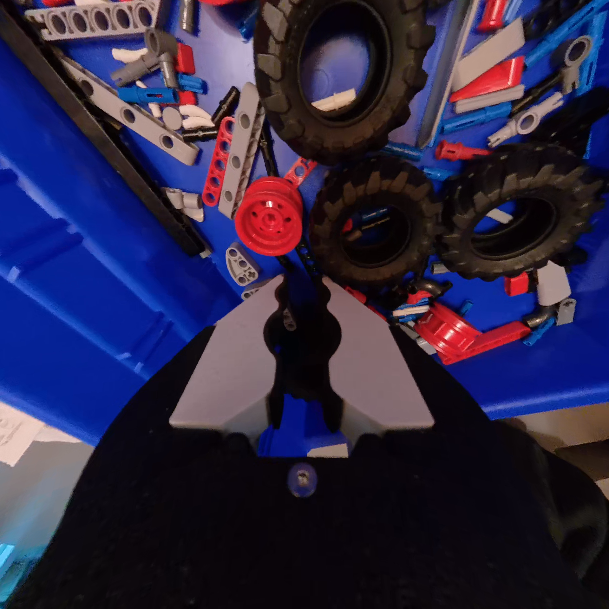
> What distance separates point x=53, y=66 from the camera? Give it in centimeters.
Approx. 9.3cm
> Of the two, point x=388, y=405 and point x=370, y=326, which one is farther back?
Point x=370, y=326
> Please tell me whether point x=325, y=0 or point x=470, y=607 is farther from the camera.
Point x=325, y=0
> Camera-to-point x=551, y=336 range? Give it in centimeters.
Approx. 16.0cm
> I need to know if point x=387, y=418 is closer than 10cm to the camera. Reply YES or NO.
YES
